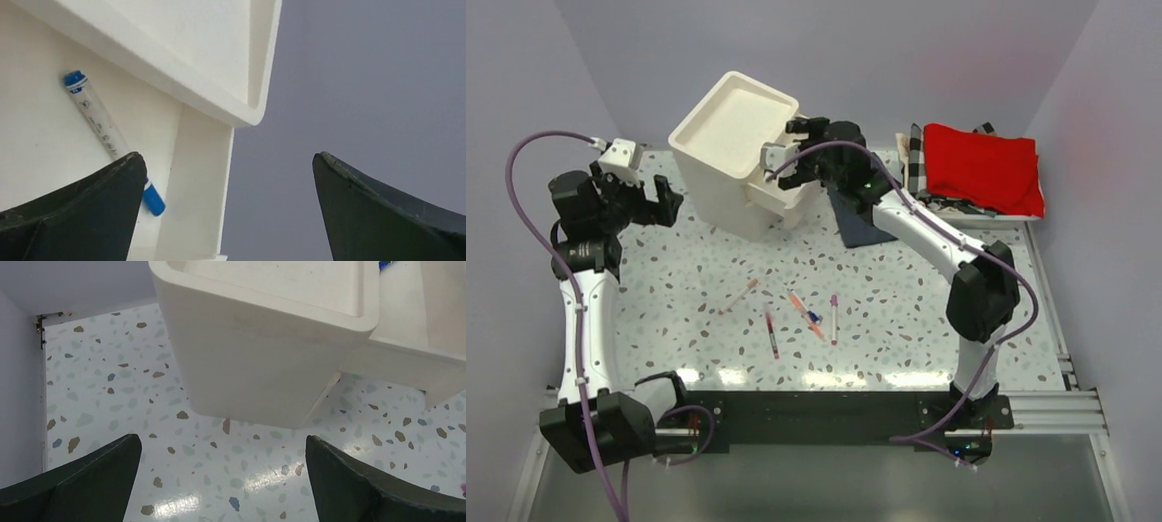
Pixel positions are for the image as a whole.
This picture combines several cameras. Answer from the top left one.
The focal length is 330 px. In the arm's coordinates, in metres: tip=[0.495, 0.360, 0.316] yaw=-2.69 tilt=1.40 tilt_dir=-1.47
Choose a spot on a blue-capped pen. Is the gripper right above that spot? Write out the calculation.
Blue-capped pen: at (106, 134)
Going straight down, the gripper lands at: (37, 176)
Error right in the picture ~ 0.046 m
Error up in the picture ~ 0.039 m
Picture right, in the arm's axes = (cos(yaw), sin(yaw)) = (cos(-2.69), sin(-2.69)) = (-0.900, -0.436)
Picture up, in the arm's axes = (-sin(yaw), cos(yaw)) = (0.436, -0.900)
Move = error right * picture right + error up * picture up = 0.046 * (-0.900, -0.436) + 0.039 * (0.436, -0.900) = (-0.024, -0.055) m
Goal = tip + move = (0.495, 0.360) + (-0.024, -0.055) = (0.471, 0.305) m
Distance to move = sqrt((-0.024)**2 + (-0.055)**2) = 0.060 m
Lined up (within 0.02 m)? 0.060 >= 0.02, so no
